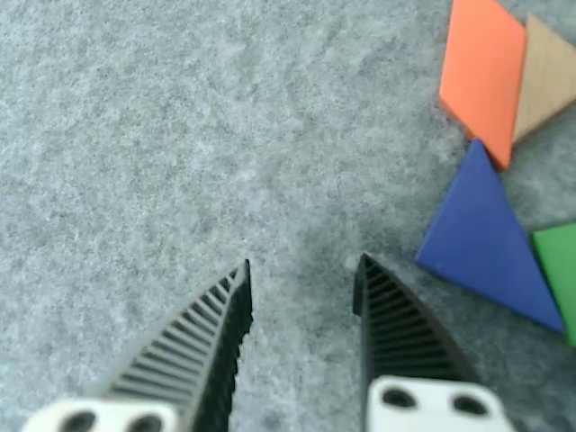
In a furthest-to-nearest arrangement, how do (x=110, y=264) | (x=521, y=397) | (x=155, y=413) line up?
(x=110, y=264) > (x=521, y=397) > (x=155, y=413)

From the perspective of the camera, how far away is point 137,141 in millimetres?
178

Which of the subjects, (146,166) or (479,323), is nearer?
(479,323)

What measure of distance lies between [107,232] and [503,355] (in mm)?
156

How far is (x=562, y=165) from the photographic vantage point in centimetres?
12.9

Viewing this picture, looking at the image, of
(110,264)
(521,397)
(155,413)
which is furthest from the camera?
(110,264)

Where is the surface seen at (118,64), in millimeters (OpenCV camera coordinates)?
(-73, -67, 187)

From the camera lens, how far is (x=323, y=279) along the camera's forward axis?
0.150 meters

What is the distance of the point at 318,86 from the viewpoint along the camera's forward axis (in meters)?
0.160

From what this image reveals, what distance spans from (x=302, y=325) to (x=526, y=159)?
0.093m

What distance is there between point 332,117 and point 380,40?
0.034 metres

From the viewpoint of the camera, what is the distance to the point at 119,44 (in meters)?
0.189

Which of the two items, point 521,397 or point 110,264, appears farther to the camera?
point 110,264

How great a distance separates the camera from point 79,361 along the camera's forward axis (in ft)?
0.563

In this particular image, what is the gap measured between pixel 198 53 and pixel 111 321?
11.9 cm

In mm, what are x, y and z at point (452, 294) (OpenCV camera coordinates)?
(58, 27, 137)

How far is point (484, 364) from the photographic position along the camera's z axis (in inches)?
5.18

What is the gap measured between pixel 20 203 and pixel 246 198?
0.112 meters

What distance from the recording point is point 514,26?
0.397ft

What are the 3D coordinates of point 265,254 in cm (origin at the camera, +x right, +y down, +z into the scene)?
(-0.5, 1.6, 15.6)

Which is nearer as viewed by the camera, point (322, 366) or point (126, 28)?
point (322, 366)

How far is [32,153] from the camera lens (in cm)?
19.4

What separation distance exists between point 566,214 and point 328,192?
0.249 feet
